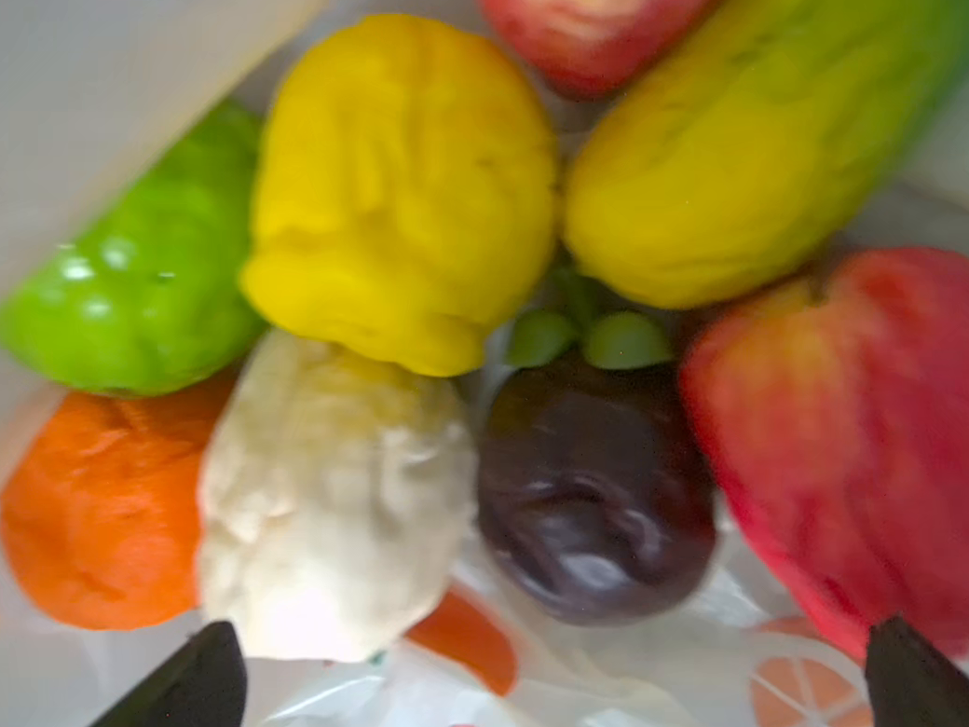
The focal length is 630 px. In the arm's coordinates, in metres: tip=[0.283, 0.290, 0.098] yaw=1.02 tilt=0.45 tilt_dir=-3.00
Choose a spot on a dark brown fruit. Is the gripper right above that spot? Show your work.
Dark brown fruit: pixel (596, 524)
Where the gripper would land: (593, 551)
Error right in the image ≈ 0.000 m
Error up in the image ≈ 0.005 m
Image right, in the arm's axes = (cos(yaw), sin(yaw)) = (cos(1.02), sin(1.02)) = (0.523, 0.852)
Image up, in the arm's axes = (-sin(yaw), cos(yaw)) = (-0.852, 0.523)
Move = error right * image right + error up * image up = 0.000 * (0.523, 0.852) + 0.005 * (-0.852, 0.523) = (-0.004, 0.003) m
Goal = tip + move = (0.283, 0.290) + (-0.004, 0.003) = (0.279, 0.293) m
Length of the move = sqrt((-0.004)^2 + 0.003^2) = 0.005 m
Lined up (within 0.02 m)? 0.005 < 0.02, so yes
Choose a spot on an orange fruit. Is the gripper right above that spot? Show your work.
Orange fruit: pixel (100, 519)
Where the gripper would land: (593, 551)
Error right in the image ≈ -0.124 m
Error up in the image ≈ -0.010 m (as if seen from straight overhead; perspective puts the point's pixel above the landing spot)
Image right, in the arm's axes = (cos(yaw), sin(yaw)) = (cos(1.02), sin(1.02)) = (0.523, 0.852)
Image up, in the arm's axes = (-sin(yaw), cos(yaw)) = (-0.852, 0.523)
Move = error right * image right + error up * image up = -0.124 * (0.523, 0.852) + (-0.010) * (-0.852, 0.523) = (-0.056, -0.111) m
Goal = tip + move = (0.283, 0.290) + (-0.056, -0.111) = (0.227, 0.179) m
Length of the move = sqrt((-0.056)^2 + (-0.111)^2) = 0.124 m
Lined up (within 0.02 m)? 0.124 >= 0.02, so no
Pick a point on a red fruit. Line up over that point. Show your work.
Red fruit: pixel (901, 422)
Where the gripper would land: (593, 551)
Error right in the image ≈ 0.051 m
Error up in the image ≈ 0.030 m
Image right, in the arm's axes = (cos(yaw), sin(yaw)) = (cos(1.02), sin(1.02)) = (0.523, 0.852)
Image up, in the arm's axes = (-sin(yaw), cos(yaw)) = (-0.852, 0.523)
Move = error right * image right + error up * image up = 0.051 * (0.523, 0.852) + 0.030 * (-0.852, 0.523) = (0.001, 0.059) m
Goal = tip + move = (0.283, 0.290) + (0.001, 0.059) = (0.284, 0.349) m
Length of the move = sqrt(0.001^2 + 0.059^2) = 0.059 m
Already lined up (within 0.02 m)? 0.059 >= 0.02, so no
